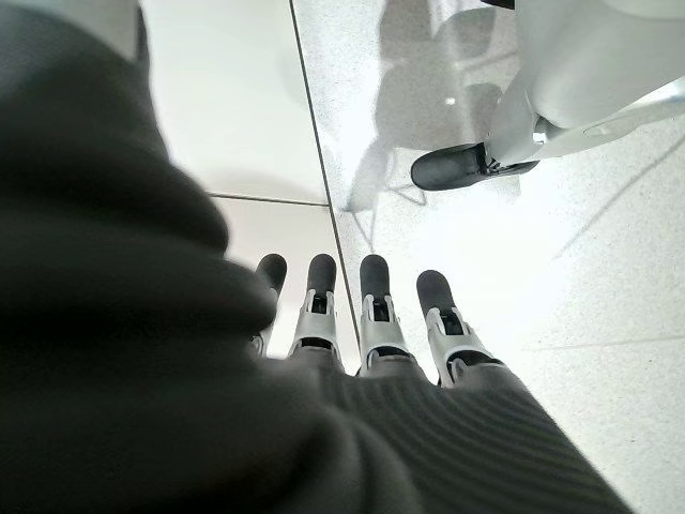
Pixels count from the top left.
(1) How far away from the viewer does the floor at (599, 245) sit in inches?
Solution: 18.1 inches
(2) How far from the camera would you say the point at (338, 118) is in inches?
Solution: 21.5 inches
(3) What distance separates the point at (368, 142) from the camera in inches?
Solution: 21.2 inches
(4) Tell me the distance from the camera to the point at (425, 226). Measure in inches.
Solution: 20.8 inches
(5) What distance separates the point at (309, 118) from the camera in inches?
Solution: 19.5 inches
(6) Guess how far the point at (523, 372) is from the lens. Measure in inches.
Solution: 19.8 inches
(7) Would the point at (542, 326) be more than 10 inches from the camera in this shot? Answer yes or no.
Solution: Yes
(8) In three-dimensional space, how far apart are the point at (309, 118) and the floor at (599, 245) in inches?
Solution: 18.4 inches
